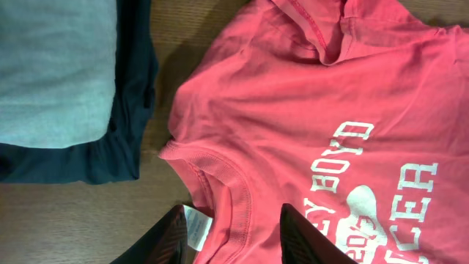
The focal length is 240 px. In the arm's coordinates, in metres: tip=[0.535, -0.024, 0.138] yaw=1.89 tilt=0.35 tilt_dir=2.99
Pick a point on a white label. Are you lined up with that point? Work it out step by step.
White label: pixel (198, 220)
Going straight down, the gripper lands at: (211, 148)
Error right in the picture ≈ -0.014 m
Error up in the picture ≈ -0.073 m
Picture right, in the arm's axes = (cos(yaw), sin(yaw)) = (cos(1.89), sin(1.89)) = (-0.314, 0.949)
Picture up, in the arm's axes = (-sin(yaw), cos(yaw)) = (-0.949, -0.314)
Move = error right × picture right + error up × picture up = -0.014 × (-0.314, 0.949) + (-0.073) × (-0.949, -0.314) = (0.074, 0.010) m
Goal = tip + move = (0.535, -0.024) + (0.074, 0.010) = (0.609, -0.014) m
Distance to move = √(0.074² + 0.010²) = 0.075 m
Lined up (within 0.02 m)? 0.075 ≥ 0.02, so no
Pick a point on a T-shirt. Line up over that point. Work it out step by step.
T-shirt: pixel (319, 120)
Going straight down, the gripper lands at: (211, 148)
Error right in the picture ≈ 0.110 m
Error up in the picture ≈ 0.025 m
Picture right, in the arm's axes = (cos(yaw), sin(yaw)) = (cos(1.89), sin(1.89)) = (-0.314, 0.949)
Picture up, in the arm's axes = (-sin(yaw), cos(yaw)) = (-0.949, -0.314)
Move = error right × picture right + error up × picture up = 0.110 × (-0.314, 0.949) + 0.025 × (-0.949, -0.314) = (-0.058, 0.097) m
Goal = tip + move = (0.535, -0.024) + (-0.058, 0.097) = (0.477, 0.073) m
Distance to move = √((-0.058)² + 0.097²) = 0.113 m
Lined up before the move (within 0.02 m)? 0.113 ≥ 0.02, so no
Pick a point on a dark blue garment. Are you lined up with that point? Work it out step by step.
Dark blue garment: pixel (101, 161)
Going straight down, the gripper lands at: (211, 148)
Error right in the picture ≈ -0.090 m
Error up in the picture ≈ -0.005 m
Picture right, in the arm's axes = (cos(yaw), sin(yaw)) = (cos(1.89), sin(1.89)) = (-0.314, 0.949)
Picture up, in the arm's axes = (-sin(yaw), cos(yaw)) = (-0.949, -0.314)
Move = error right × picture right + error up × picture up = -0.090 × (-0.314, 0.949) + (-0.005) × (-0.949, -0.314) = (0.033, -0.084) m
Goal = tip + move = (0.535, -0.024) + (0.033, -0.084) = (0.568, -0.108) m
Distance to move = √(0.033² + (-0.084)²) = 0.090 m
Lined up (within 0.02 m)? 0.090 ≥ 0.02, so no
